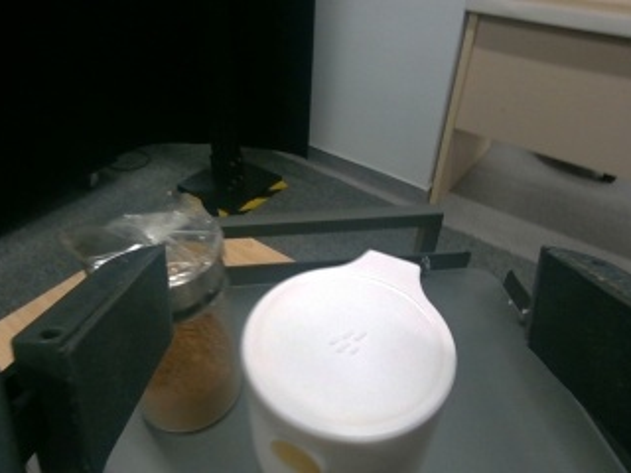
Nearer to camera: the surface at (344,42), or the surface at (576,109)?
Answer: the surface at (576,109)
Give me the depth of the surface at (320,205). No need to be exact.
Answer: 1.8 m
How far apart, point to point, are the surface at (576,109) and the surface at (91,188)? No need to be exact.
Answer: 1.7 m
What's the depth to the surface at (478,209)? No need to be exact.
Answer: 1.7 m
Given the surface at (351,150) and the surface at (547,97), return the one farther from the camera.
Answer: the surface at (351,150)
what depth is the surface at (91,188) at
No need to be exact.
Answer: 1.7 m
